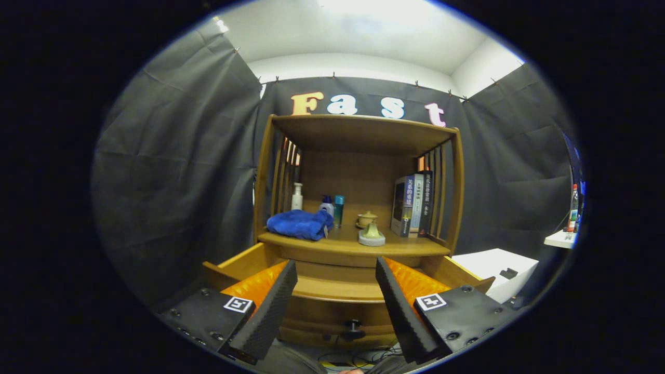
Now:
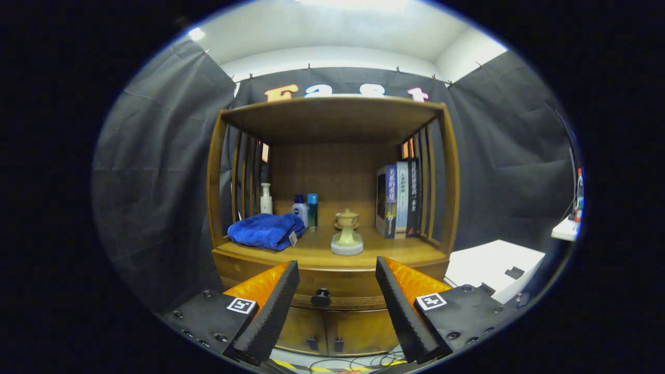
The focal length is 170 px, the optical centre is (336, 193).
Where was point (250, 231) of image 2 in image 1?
[290, 223]
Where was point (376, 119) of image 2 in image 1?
[402, 137]
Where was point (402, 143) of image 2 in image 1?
[419, 157]
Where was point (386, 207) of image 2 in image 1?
[403, 210]
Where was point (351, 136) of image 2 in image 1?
[377, 149]
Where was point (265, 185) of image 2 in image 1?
[297, 184]
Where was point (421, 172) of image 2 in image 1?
[434, 183]
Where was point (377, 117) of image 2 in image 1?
[403, 136]
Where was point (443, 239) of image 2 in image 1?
[448, 239]
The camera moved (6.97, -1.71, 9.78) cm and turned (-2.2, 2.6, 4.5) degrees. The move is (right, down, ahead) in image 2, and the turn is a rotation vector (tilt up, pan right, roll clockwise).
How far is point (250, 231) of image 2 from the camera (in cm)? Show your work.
Same point in image 1: (290, 223)
Lens distortion: too large to triangulate
Depth by eye ≈ 39.3 cm
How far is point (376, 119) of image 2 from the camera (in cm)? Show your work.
Same point in image 1: (402, 137)
Lens distortion: too large to triangulate
Depth by eye ≈ 42.5 cm
